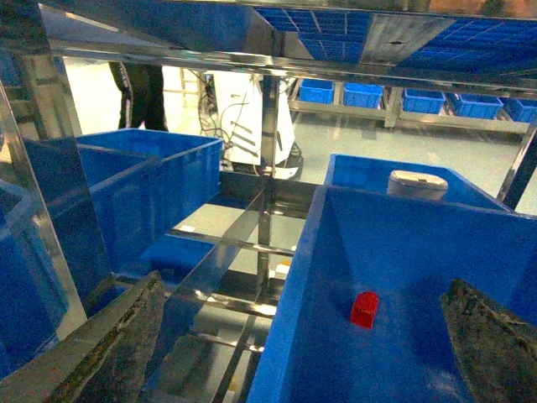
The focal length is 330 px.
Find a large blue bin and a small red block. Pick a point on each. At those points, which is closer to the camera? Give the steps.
Large blue bin: pixel (357, 172), depth ≈ 93.8 cm
Small red block: pixel (366, 304), depth ≈ 49.2 cm
Comparison: 49.2 < 93.8
Closer: small red block
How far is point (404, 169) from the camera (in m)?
0.930
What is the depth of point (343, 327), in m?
0.485
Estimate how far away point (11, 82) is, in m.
0.176
